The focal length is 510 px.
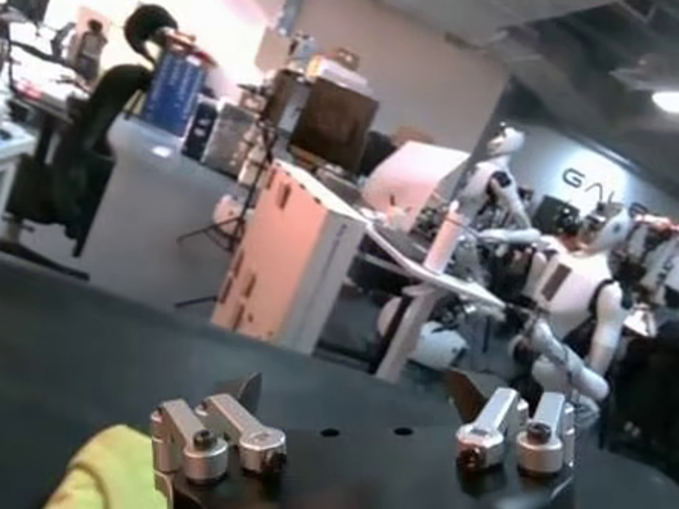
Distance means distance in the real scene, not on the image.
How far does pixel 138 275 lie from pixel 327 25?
6142 millimetres

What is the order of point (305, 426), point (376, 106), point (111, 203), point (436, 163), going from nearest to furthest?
point (305, 426) < point (376, 106) < point (436, 163) < point (111, 203)

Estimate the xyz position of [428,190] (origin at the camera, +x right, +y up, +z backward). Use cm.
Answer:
(43.4, 31.0, -246.8)

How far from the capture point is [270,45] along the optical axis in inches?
294.27

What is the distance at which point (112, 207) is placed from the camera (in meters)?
3.37

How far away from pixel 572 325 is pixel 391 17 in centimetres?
673.7

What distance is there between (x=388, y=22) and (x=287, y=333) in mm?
7332

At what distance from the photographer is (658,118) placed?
6.45 m

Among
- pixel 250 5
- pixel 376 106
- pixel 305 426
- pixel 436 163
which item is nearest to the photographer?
pixel 305 426

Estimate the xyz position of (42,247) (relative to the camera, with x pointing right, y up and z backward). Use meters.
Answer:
(-1.364, 0.032, -2.288)

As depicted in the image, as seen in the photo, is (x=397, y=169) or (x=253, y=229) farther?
(x=397, y=169)

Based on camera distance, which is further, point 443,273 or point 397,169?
point 397,169

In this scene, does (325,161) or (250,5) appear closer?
(325,161)

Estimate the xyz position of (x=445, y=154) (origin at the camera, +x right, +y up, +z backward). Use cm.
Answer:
(56.0, 53.0, -267.8)

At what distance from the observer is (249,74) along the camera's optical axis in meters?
7.56

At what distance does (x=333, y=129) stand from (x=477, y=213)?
1258 millimetres

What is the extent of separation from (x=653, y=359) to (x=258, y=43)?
6.57 m

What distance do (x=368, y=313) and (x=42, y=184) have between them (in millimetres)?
2465

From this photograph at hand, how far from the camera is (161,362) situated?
0.47m

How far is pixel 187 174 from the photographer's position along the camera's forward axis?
5.38m

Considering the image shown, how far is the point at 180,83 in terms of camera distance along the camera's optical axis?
7423 millimetres

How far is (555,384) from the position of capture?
6.779 feet

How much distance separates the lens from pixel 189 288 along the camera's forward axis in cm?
272.3
